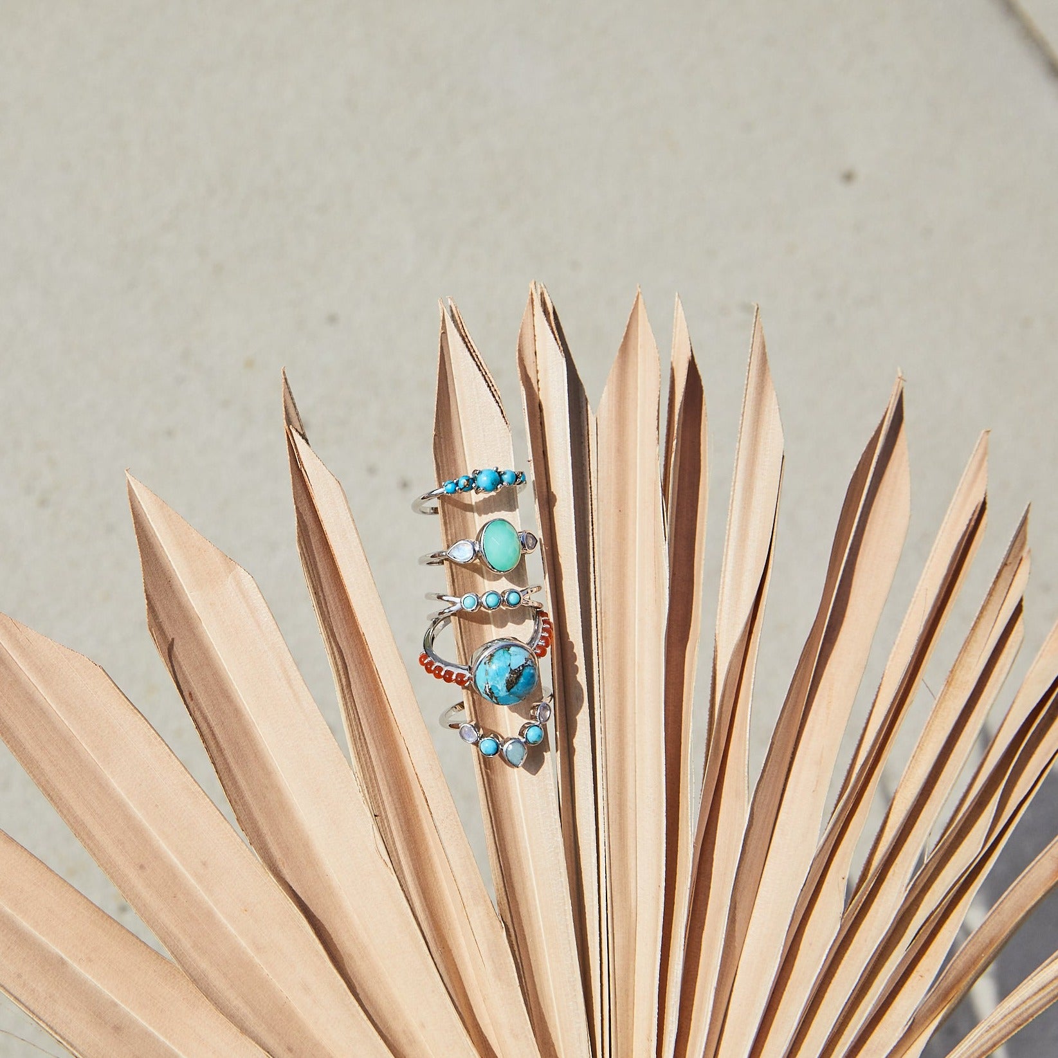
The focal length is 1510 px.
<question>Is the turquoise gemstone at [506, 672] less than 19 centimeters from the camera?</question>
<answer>no</answer>
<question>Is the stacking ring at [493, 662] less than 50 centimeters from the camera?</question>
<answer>yes</answer>
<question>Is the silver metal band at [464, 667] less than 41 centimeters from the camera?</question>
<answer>yes</answer>
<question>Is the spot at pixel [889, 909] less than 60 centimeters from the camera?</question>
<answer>yes</answer>
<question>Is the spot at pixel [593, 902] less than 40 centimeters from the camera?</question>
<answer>yes</answer>
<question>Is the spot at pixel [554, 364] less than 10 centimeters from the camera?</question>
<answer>no</answer>
